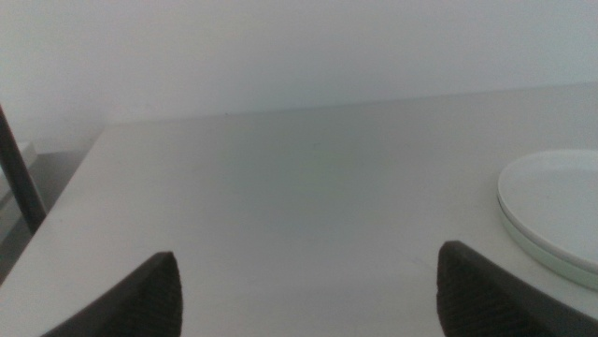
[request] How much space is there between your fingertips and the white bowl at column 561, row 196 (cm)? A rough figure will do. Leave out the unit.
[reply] 40
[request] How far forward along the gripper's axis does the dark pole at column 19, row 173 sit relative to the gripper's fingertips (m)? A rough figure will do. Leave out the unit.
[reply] 0.27
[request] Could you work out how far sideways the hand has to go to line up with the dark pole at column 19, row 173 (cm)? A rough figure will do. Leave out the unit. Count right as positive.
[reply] -26
